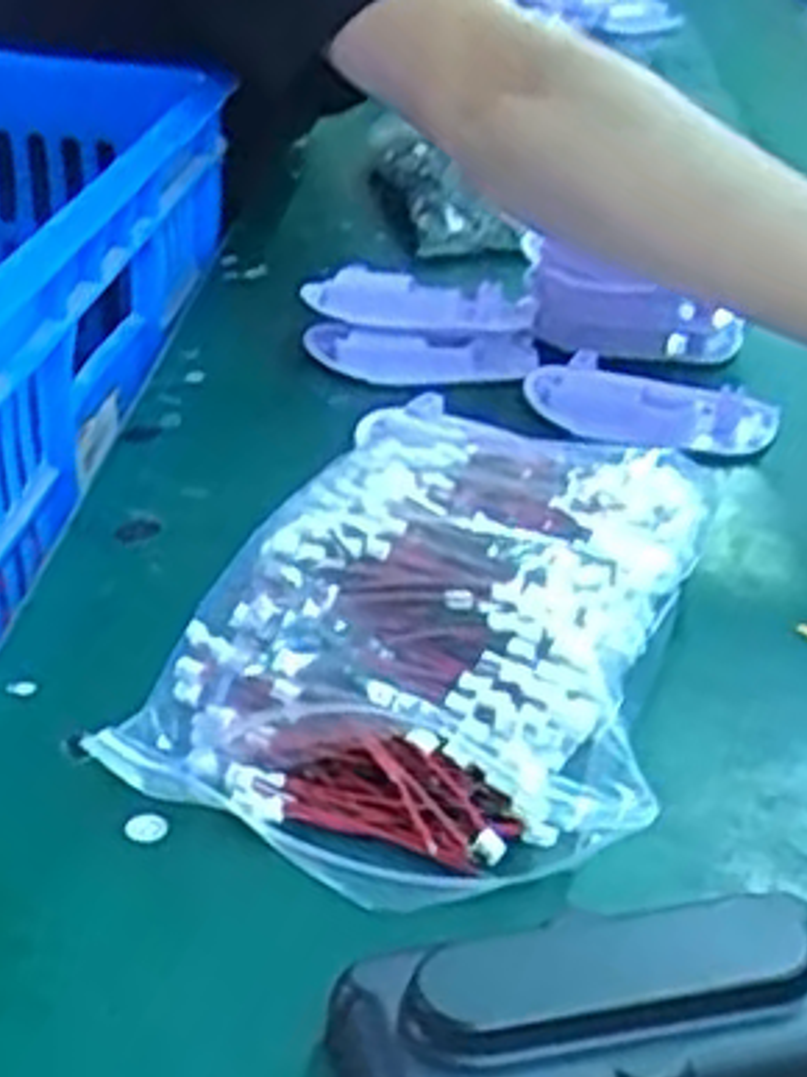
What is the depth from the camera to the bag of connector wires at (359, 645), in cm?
44.2
